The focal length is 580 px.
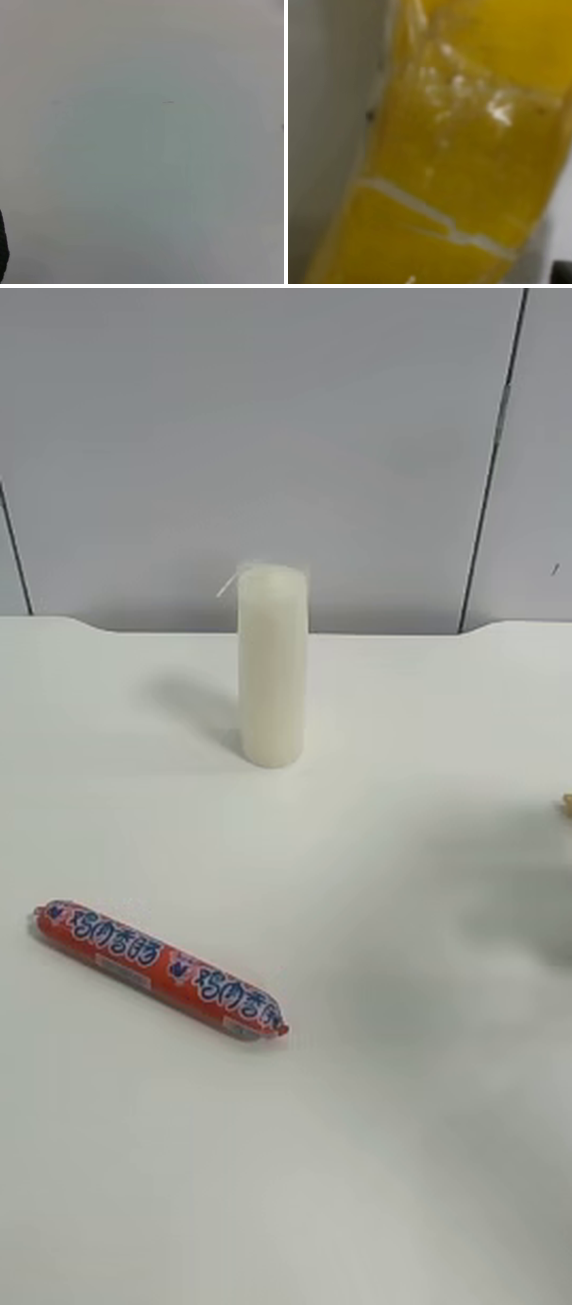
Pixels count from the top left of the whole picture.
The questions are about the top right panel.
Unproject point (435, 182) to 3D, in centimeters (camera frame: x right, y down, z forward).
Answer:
(0.1, 0.7, 9.3)

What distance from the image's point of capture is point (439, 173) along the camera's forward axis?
9.3 cm

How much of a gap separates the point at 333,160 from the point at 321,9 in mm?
30

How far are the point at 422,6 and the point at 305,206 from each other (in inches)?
2.12

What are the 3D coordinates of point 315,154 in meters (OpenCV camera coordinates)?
(-0.023, 0.002, 0.116)

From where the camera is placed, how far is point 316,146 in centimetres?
11.6

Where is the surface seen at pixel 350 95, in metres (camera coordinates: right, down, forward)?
(-0.015, -0.009, 0.112)

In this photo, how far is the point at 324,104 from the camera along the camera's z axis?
11.2 cm

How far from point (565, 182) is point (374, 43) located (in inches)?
1.98

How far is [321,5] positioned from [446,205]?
0.042 m

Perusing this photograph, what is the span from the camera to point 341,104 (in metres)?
0.113

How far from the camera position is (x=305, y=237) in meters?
0.124

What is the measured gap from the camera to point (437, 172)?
0.093m

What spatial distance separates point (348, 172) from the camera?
0.120 meters

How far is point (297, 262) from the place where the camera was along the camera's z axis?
0.416ft

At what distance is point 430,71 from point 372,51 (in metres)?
0.024

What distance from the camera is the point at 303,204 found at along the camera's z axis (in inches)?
4.75
